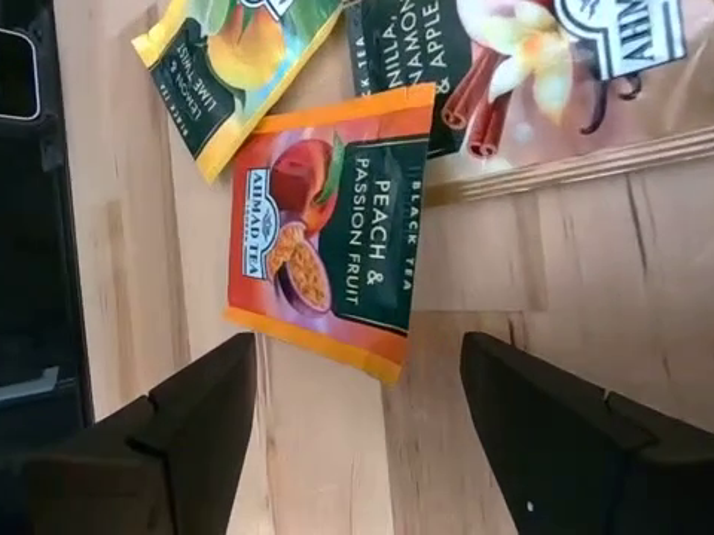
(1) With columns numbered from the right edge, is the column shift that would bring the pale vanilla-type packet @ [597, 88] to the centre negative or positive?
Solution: positive
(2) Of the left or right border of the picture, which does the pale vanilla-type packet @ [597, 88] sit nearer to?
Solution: right
